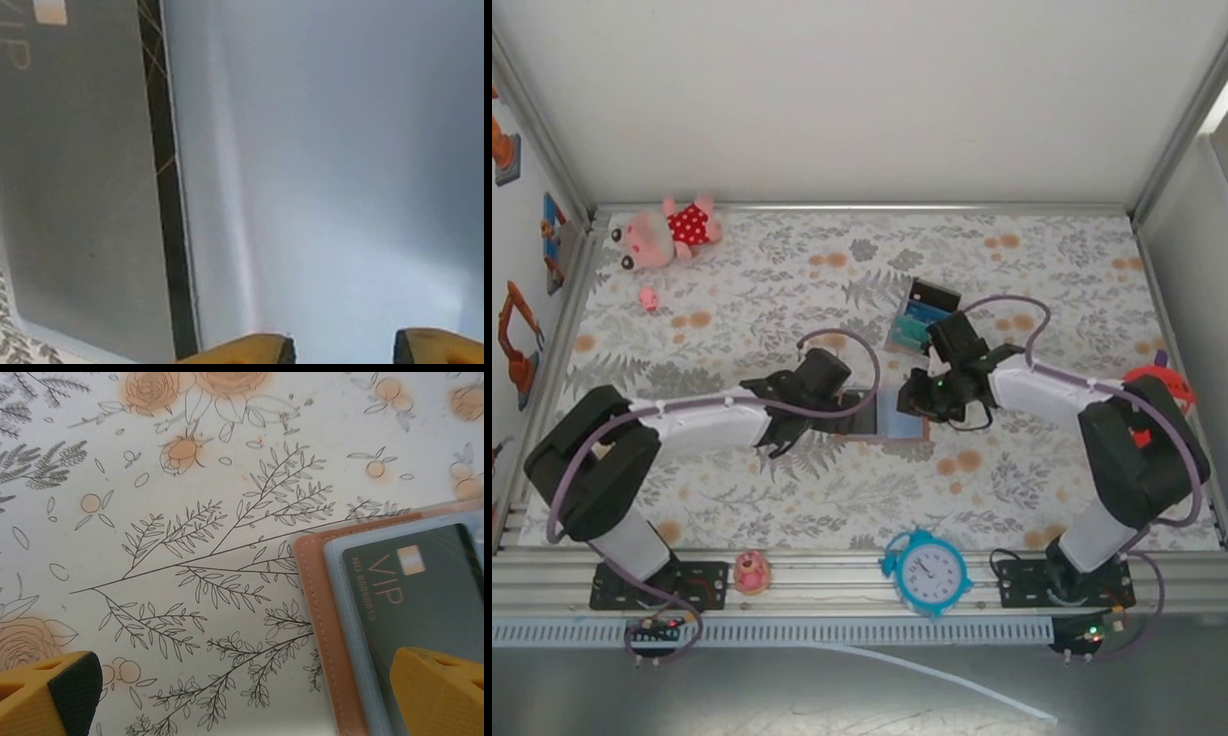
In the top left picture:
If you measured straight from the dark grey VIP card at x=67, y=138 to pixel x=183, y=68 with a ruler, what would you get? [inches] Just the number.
1.4
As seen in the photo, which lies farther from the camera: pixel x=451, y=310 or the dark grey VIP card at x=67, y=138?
dark grey VIP card at x=67, y=138
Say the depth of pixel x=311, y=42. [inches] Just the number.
4.5
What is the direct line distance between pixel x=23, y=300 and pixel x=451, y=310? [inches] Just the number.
4.5
